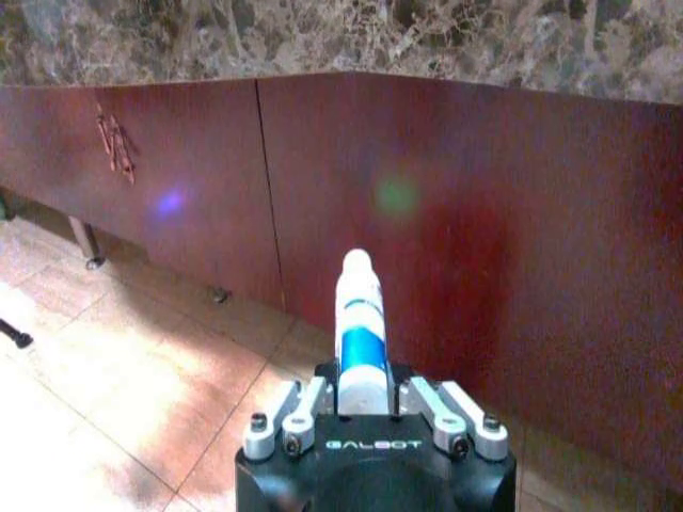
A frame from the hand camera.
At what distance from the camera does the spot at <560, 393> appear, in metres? 0.498 metres
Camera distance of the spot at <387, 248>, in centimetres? 53.8 centimetres
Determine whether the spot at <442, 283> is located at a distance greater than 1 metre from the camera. no
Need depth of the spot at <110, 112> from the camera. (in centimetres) 72.4 centimetres
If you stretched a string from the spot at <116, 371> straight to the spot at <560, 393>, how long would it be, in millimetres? 1013 millimetres
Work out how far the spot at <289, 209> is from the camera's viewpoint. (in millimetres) 599 millimetres
